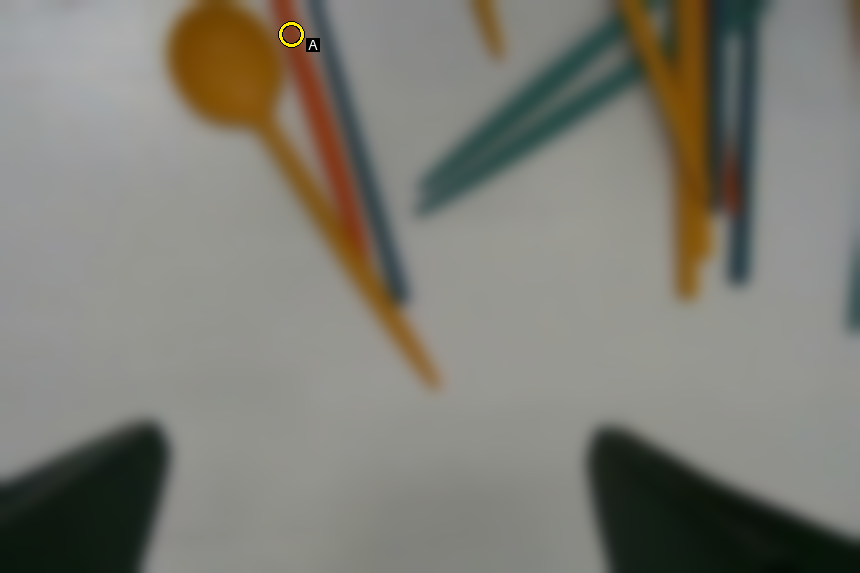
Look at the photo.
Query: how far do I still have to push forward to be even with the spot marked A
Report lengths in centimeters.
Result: Approximately 18.9 cm.
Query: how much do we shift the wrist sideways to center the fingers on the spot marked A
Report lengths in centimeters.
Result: 3.8 cm left.
